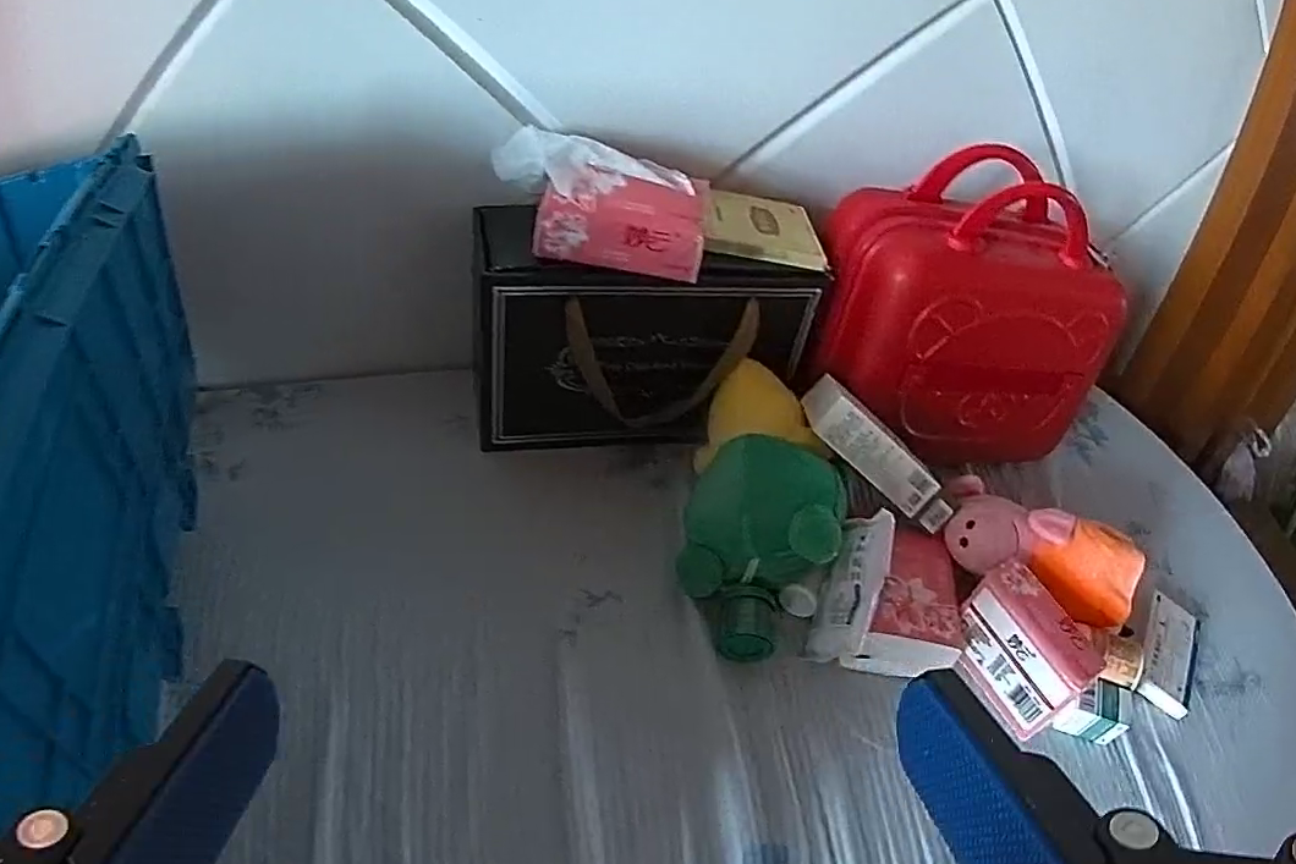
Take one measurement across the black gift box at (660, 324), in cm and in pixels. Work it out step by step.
Physical size ≈ 27.9 cm
Endpoints: (473, 329), (816, 321)
Size in the image = sqrt((816 - 473)^2 + (329 - 321)^2) = 343 px
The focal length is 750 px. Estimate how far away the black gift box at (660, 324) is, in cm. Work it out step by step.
Distance from the camera = focal length * physical size / size in the image = 750 * 27.9 / 343 = 61.0 cm
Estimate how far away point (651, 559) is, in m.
0.588
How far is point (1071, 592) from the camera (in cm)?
50.3
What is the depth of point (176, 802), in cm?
7.7
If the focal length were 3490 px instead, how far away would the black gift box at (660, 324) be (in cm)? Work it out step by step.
Distance from the camera = focal length * physical size / size in the image = 3490 * 27.9 / 343 = 283.9 cm
